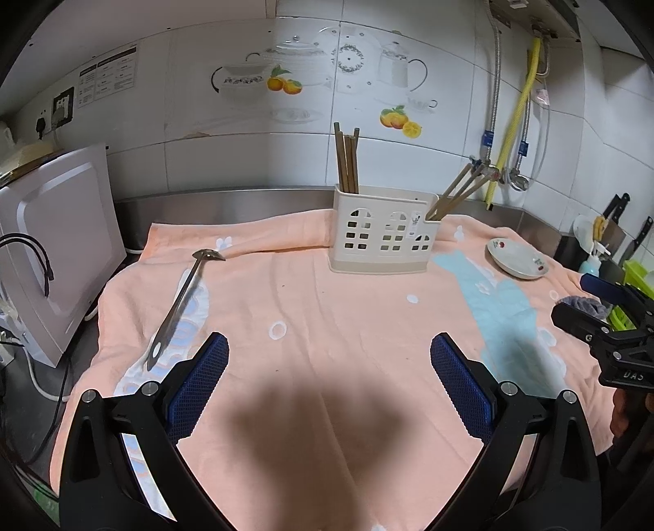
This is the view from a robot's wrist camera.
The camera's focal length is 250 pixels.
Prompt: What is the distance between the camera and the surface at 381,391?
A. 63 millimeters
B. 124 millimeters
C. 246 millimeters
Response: C

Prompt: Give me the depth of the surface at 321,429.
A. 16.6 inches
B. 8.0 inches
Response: B

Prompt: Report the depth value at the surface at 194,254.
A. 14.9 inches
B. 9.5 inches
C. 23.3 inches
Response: A

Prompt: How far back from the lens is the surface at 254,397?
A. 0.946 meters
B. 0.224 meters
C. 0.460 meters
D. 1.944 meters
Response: B

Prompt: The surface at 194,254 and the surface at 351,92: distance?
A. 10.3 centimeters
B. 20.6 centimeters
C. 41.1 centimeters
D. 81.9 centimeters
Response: C

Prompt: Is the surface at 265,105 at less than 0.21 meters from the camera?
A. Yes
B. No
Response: B

